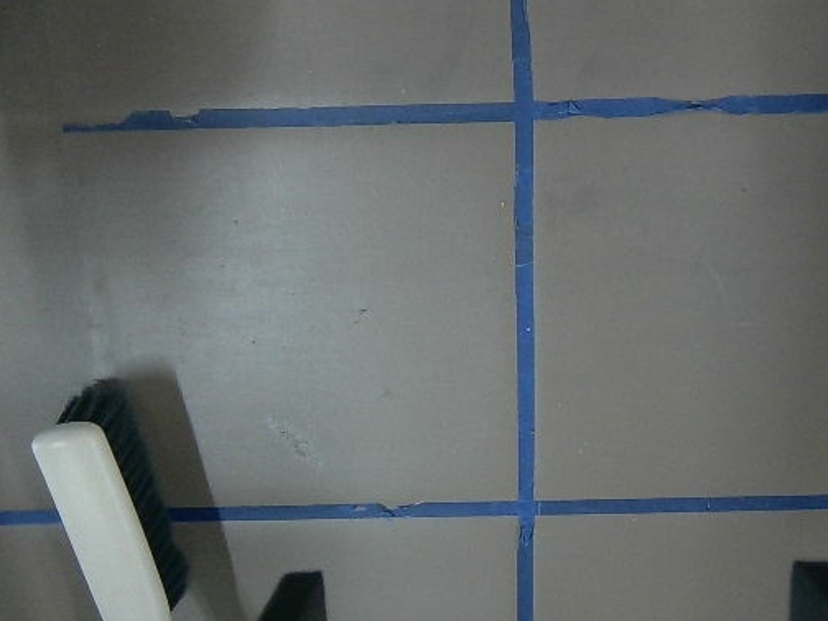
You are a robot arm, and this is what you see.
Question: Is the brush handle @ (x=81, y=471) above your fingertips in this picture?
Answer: Yes.

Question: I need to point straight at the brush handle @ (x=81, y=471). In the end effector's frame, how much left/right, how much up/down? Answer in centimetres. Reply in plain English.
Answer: To line the gripper up with the brush handle @ (x=81, y=471) in its own frame, it should move 23.3 cm left and 5.7 cm down.

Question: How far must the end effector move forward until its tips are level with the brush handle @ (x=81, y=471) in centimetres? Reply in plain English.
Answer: The brush handle @ (x=81, y=471) lies ahead of the gripper tips, along the gripper axis, by 24.2 cm.

